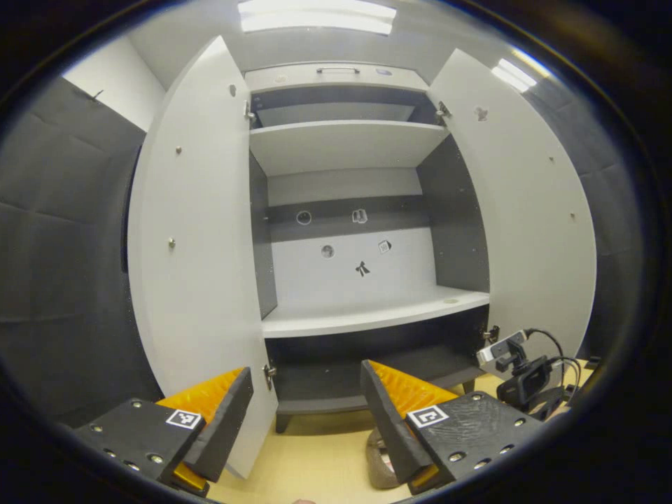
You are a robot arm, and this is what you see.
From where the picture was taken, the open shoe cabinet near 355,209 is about 66.5 centimeters away.
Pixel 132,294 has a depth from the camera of 10.1 centimeters.
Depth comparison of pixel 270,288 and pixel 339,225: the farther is pixel 339,225.
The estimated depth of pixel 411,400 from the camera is 9.0 centimeters.
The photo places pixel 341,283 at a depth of 64.5 centimeters.
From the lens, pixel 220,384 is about 10.6 centimeters away.
